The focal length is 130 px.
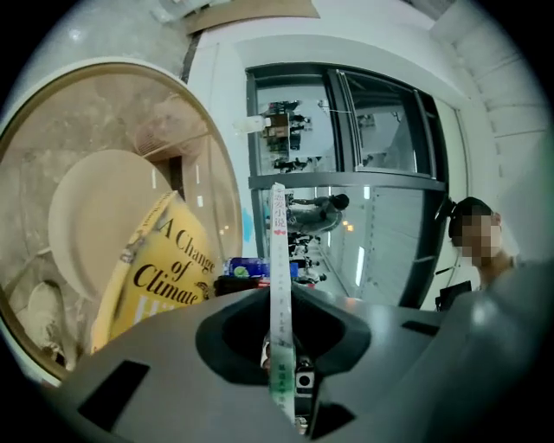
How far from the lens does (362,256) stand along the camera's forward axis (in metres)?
2.790

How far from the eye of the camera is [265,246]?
3.084 ft

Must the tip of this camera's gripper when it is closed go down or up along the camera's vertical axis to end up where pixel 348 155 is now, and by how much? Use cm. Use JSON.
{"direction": "up", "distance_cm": 47.6}

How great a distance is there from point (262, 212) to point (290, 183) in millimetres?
284

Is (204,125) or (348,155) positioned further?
(348,155)

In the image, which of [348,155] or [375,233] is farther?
[375,233]

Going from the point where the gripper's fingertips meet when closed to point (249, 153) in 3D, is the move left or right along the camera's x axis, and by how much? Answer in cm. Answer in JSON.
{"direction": "left", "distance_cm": 17.6}

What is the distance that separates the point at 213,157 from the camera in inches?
14.51

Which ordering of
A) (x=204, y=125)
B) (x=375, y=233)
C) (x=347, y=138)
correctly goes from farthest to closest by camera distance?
(x=375, y=233), (x=347, y=138), (x=204, y=125)

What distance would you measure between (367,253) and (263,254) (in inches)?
132.04

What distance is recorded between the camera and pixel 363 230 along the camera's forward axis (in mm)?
3159

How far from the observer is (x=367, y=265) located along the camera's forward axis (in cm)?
302.5

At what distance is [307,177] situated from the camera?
0.708 m

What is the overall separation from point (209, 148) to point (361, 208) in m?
3.931

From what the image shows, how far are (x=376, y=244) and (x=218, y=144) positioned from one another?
3.621 meters

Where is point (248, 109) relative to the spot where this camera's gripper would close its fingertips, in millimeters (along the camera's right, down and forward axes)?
(-199, -836, 596)

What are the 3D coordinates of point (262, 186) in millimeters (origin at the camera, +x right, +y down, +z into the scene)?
(-79, -220, 749)

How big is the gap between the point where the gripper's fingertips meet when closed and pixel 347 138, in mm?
917

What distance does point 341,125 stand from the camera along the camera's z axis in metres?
0.650

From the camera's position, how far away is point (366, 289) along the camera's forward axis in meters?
2.952

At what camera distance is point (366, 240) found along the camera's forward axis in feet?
9.806

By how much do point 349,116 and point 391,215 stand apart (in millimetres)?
2505

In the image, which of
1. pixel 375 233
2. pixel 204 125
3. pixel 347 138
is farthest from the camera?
pixel 375 233

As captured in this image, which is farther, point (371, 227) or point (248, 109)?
point (371, 227)

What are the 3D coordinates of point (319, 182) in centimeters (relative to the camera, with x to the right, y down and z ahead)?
(25.1, -23.8, 70.3)

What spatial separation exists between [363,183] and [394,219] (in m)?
2.321

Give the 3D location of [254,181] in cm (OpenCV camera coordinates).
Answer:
(-12.6, -25.3, 74.8)
